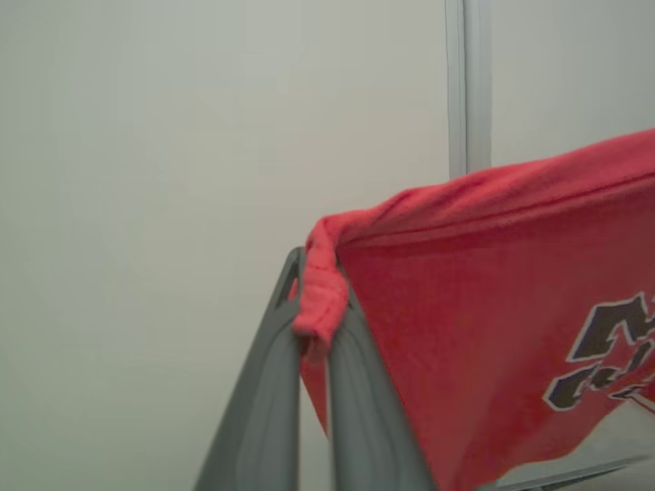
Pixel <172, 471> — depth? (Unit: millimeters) 500 mm
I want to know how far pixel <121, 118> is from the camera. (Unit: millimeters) 424 mm
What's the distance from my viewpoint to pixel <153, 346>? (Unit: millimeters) 468 mm
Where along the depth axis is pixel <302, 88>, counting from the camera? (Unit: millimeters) 457 mm
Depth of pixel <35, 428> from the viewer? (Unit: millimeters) 459 mm
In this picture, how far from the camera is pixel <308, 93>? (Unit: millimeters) 459 mm
